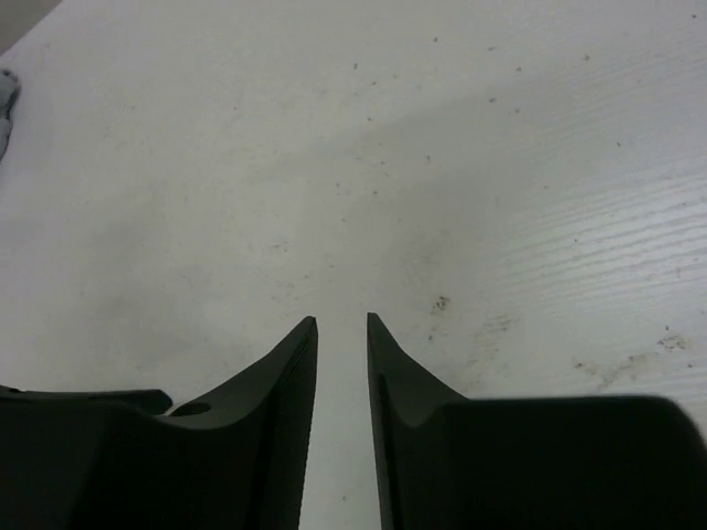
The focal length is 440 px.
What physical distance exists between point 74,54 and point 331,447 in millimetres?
493

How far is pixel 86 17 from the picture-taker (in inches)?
18.18

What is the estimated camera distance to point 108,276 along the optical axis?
36.8cm

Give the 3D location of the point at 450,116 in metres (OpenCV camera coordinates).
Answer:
(0.052, -0.083, 0.236)

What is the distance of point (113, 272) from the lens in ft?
1.203

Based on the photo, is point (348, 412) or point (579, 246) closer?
point (579, 246)

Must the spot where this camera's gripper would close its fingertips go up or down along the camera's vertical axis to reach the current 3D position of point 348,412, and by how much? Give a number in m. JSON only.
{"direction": "down", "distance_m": 0.060}

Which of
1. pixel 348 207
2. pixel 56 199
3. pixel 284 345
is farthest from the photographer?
pixel 56 199

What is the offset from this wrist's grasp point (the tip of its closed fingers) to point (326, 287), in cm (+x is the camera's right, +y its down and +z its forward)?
(-1.2, -0.8, 10.9)

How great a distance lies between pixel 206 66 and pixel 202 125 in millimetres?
52

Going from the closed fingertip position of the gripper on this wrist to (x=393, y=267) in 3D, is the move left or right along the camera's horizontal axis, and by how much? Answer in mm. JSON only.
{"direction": "right", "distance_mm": 26}

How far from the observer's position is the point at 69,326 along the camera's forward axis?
0.387 m

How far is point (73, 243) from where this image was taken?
0.404 meters

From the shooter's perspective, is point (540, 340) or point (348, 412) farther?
point (348, 412)

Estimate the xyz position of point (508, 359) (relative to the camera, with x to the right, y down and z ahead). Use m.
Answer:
(0.072, 0.042, 0.203)

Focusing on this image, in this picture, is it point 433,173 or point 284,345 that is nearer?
point 284,345

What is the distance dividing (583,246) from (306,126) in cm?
18.3

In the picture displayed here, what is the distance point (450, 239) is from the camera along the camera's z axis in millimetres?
226

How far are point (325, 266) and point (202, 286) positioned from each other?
104mm

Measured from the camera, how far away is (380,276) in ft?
0.794

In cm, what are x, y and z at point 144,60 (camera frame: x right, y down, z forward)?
(-19.4, -19.2, 39.4)

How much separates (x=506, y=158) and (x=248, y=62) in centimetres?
21.4

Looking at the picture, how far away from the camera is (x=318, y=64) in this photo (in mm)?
289

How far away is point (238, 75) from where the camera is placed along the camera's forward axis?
32.7cm

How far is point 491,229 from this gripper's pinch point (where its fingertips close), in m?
0.106

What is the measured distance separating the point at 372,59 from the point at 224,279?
0.174m

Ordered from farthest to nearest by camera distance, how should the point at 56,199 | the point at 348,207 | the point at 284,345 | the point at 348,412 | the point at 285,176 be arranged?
the point at 56,199 > the point at 285,176 > the point at 348,207 > the point at 348,412 > the point at 284,345
